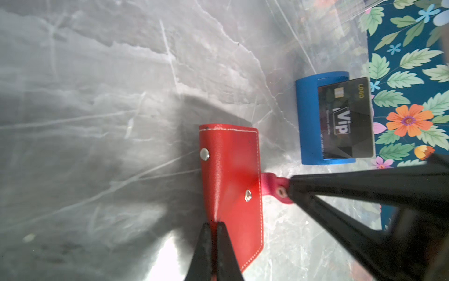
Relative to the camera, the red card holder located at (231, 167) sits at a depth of 11 centimeters.
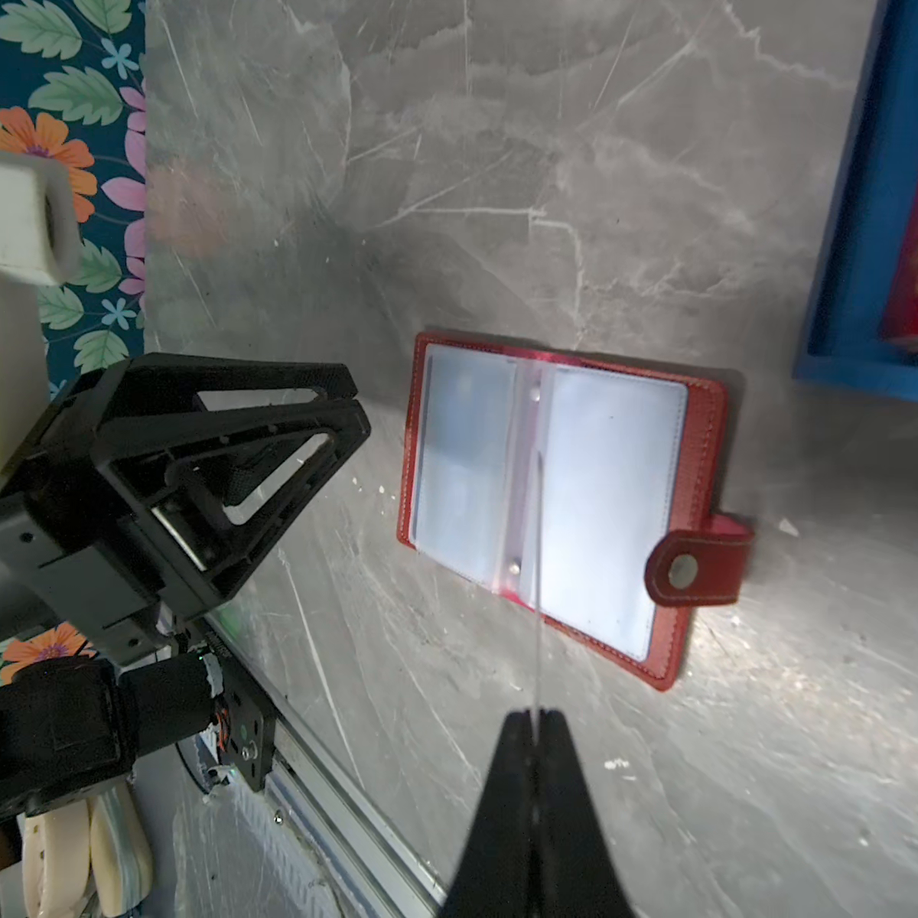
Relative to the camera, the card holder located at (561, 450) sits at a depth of 21 centimeters.
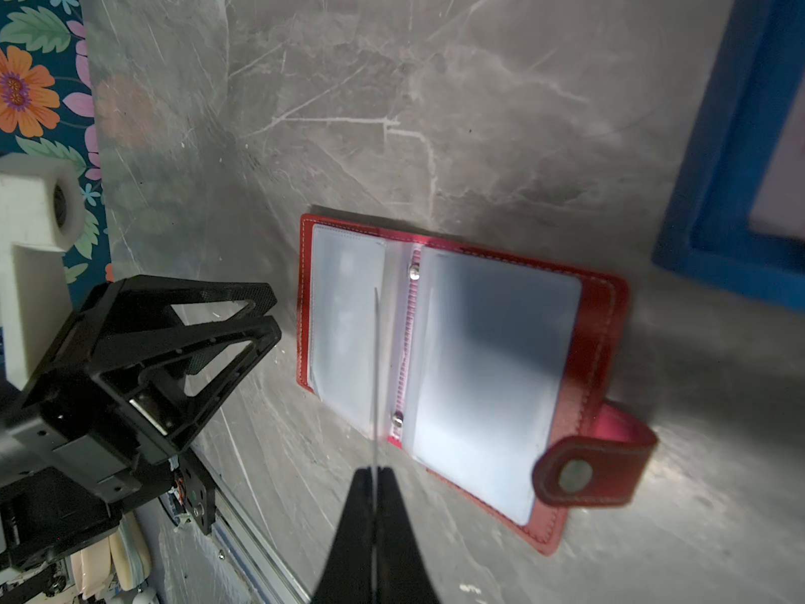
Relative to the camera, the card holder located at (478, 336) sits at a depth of 14 centimeters.
